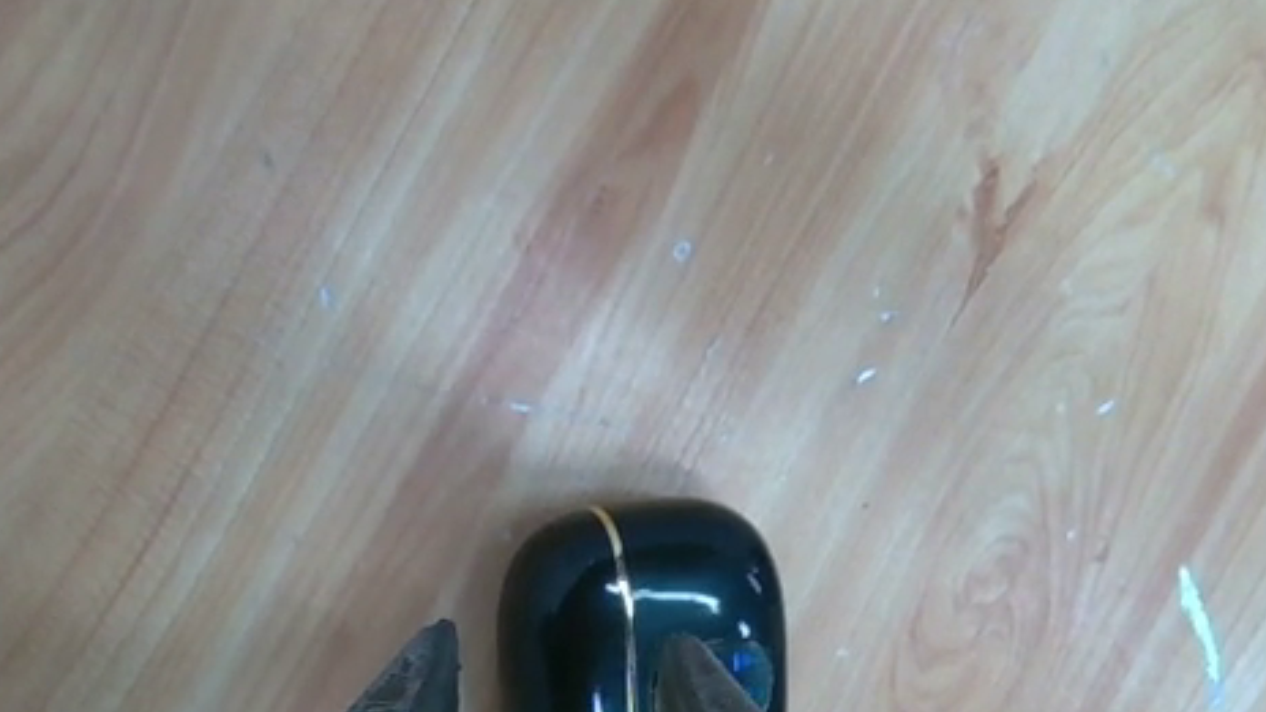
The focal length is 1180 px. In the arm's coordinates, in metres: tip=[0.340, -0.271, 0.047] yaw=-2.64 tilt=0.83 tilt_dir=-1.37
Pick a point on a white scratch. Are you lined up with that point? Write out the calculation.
White scratch: pixel (1188, 587)
Spot straight below the gripper: (511, 623)
Gap right in the image ≈ 0.147 m
Gap up in the image ≈ -0.005 m, after correcting for the viewing angle (in raw pixels, the point is above the landing spot)
Image right, in the arm's axes = (cos(yaw), sin(yaw)) = (cos(-2.64), sin(-2.64)) = (-0.877, -0.481)
Image up, in the arm's axes = (-sin(yaw), cos(yaw)) = (0.481, -0.877)
Move = gap right × image right + gap up × image up = 0.147 × (-0.877, -0.481) + (-0.005) × (0.481, -0.877) = (-0.131, -0.066) m
New position = tip + move = (0.340, -0.271) + (-0.131, -0.066) = (0.209, -0.337) m
Distance to move = √((-0.131)² + (-0.066)²) = 0.147 m
Lined up (within 0.02 m)? 0.147 ≥ 0.02, so no
